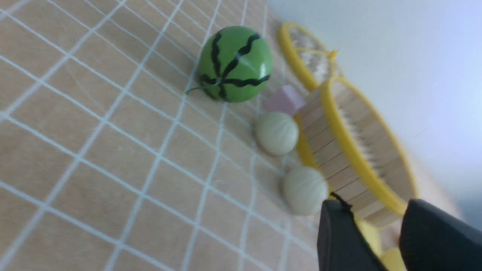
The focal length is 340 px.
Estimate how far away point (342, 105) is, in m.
0.564
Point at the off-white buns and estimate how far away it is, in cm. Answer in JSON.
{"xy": [277, 133], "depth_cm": 35.9}
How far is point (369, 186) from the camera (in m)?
0.397
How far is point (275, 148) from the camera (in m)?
0.367
